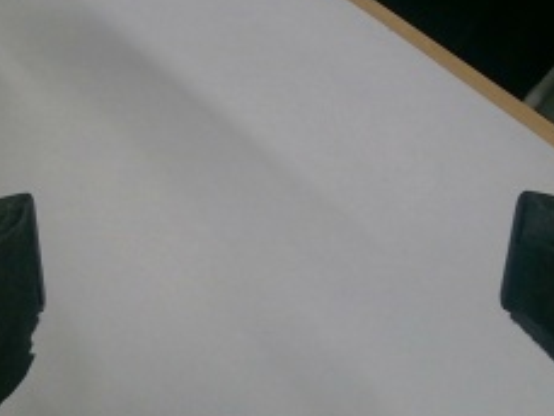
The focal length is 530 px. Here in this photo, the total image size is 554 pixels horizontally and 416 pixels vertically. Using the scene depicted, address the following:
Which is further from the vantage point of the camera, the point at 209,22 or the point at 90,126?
the point at 209,22

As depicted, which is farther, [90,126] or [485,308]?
[485,308]

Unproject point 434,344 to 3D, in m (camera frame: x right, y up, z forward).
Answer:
(0.064, -0.056, 0.226)

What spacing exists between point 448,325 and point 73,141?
0.18 m

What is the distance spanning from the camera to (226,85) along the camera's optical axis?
298mm

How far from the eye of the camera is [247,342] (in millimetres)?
191

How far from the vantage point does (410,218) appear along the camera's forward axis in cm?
27.9

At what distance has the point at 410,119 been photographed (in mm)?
354

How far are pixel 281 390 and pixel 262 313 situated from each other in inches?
1.18

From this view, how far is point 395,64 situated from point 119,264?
0.29 m

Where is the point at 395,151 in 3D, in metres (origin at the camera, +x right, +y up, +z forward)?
(0.070, 0.034, 0.320)

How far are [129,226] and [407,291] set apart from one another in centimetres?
12.5

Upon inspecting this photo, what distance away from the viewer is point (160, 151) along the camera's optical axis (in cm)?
24.0

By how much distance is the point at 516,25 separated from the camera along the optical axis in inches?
61.69

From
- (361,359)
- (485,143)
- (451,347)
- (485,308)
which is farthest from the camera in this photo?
(485,143)

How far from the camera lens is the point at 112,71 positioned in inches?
10.51

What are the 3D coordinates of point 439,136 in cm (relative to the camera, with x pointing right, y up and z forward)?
(10.5, 4.7, 35.3)

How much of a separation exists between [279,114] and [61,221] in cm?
14.6

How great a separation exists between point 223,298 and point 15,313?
0.12m

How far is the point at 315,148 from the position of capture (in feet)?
0.95

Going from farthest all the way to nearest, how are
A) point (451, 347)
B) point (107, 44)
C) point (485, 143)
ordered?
point (485, 143) → point (107, 44) → point (451, 347)

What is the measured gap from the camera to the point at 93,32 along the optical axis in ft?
0.93
